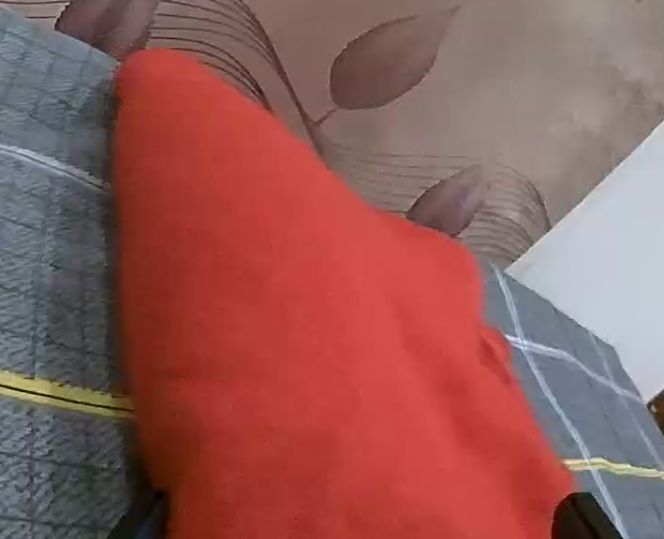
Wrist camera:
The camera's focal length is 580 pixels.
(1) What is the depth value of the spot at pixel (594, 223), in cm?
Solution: The camera sees the spot at pixel (594, 223) at a depth of 49.7 cm.
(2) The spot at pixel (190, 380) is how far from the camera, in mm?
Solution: In camera coordinates, the spot at pixel (190, 380) has a depth of 135 mm.
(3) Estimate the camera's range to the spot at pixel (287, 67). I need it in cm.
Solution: The spot at pixel (287, 67) lies at roughly 32.9 cm from the camera.
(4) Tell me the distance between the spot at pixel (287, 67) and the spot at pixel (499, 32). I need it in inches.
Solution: The direct distance between the spot at pixel (287, 67) and the spot at pixel (499, 32) works out to 5.3 in.
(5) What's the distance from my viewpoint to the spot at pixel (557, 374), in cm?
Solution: The estimated depth of the spot at pixel (557, 374) from the camera is 43.7 cm.
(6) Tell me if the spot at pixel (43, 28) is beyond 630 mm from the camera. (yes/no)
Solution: No
